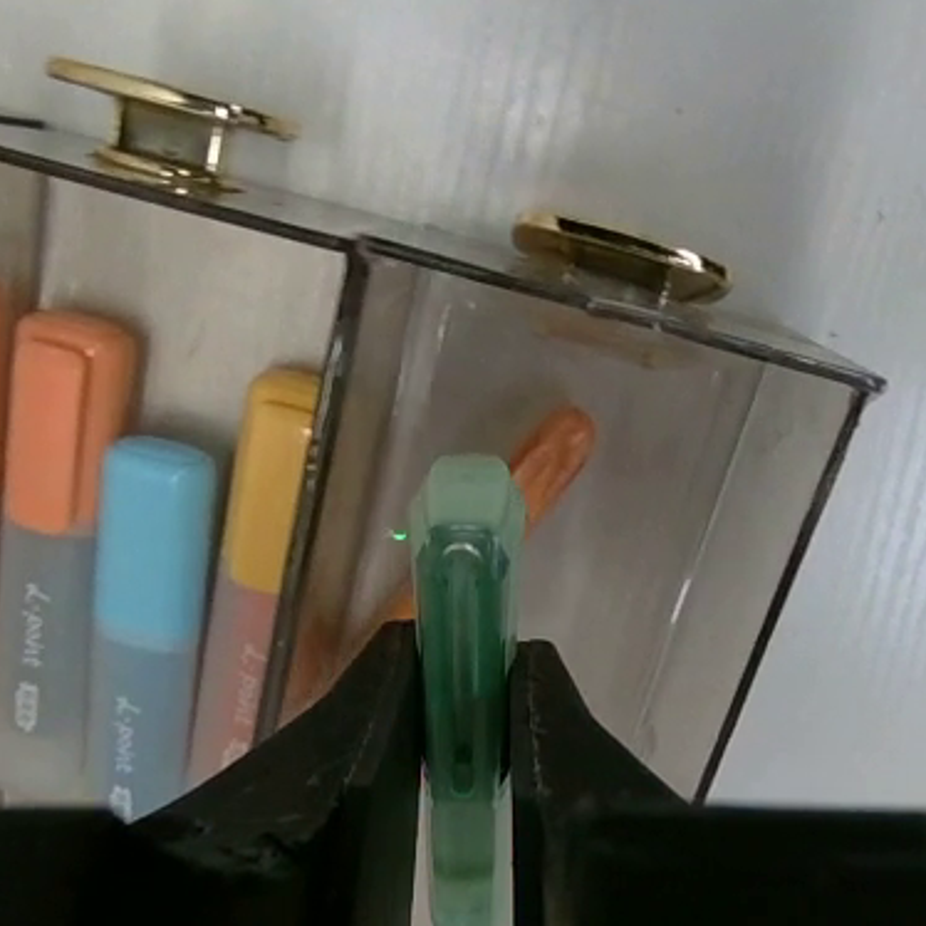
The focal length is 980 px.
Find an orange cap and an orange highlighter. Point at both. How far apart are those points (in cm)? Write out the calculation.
Orange cap: pixel (73, 377), depth ≈ 20.1 cm
Orange highlighter: pixel (276, 429), depth ≈ 20.0 cm
Gap across the image ≈ 4.4 cm
Depth gap = 20.1 - 20.0 = 0.1 cm
Total distance = sqrt(gap across the image^2 + depth gap^2) = sqrt(4.4^2 + 0.1^2) = 4.4 cm
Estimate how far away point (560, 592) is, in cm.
22.6
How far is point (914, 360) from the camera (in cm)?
20.4
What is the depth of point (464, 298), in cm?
20.4
